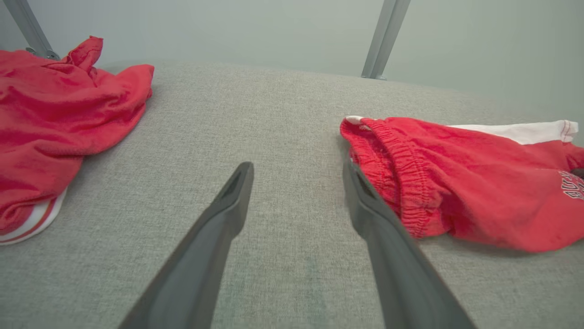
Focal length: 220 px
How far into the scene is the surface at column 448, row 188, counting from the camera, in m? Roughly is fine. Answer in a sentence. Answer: The surface at column 448, row 188 is at a depth of 0.16 m.
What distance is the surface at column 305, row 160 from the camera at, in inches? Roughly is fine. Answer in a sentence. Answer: The range from the camera to the surface at column 305, row 160 is 8 in.
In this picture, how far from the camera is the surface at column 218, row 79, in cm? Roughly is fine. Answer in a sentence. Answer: The depth of the surface at column 218, row 79 is 30 cm.
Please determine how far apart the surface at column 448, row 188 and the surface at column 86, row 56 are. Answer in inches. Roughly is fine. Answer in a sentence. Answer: Going straight from the surface at column 448, row 188 to the surface at column 86, row 56 covers 17 in.
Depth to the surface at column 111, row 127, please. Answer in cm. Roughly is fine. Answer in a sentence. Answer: The surface at column 111, row 127 is at a depth of 21 cm.
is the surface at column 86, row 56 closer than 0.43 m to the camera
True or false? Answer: True.
